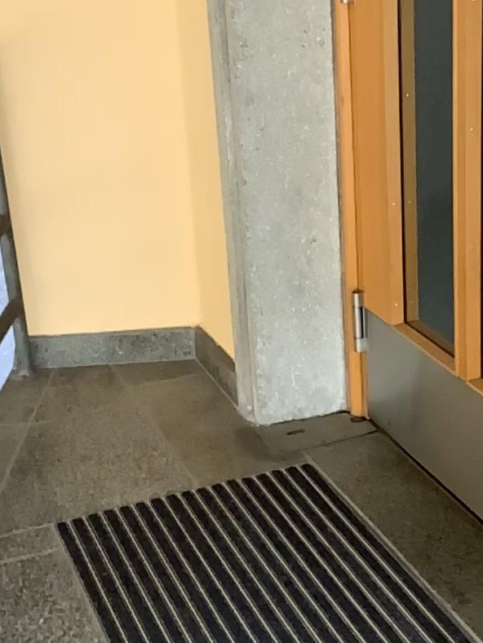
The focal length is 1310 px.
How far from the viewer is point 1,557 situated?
291 cm

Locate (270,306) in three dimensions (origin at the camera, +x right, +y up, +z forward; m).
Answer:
(0.07, 0.04, 3.26)

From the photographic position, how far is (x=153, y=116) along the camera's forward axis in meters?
3.62

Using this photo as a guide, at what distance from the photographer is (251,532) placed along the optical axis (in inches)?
115

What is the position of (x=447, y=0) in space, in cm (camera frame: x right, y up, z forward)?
(40, 63, 258)

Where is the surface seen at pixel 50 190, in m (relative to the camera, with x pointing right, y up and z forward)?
(-0.54, 0.37, 3.73)

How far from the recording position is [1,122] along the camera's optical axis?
3.62m

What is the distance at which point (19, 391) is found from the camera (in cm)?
371

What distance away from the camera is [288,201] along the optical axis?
10.4 ft

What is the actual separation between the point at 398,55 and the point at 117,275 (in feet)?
4.16

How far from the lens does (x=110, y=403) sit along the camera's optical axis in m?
3.62

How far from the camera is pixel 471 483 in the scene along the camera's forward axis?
2.86 metres

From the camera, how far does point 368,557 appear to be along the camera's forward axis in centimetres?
278
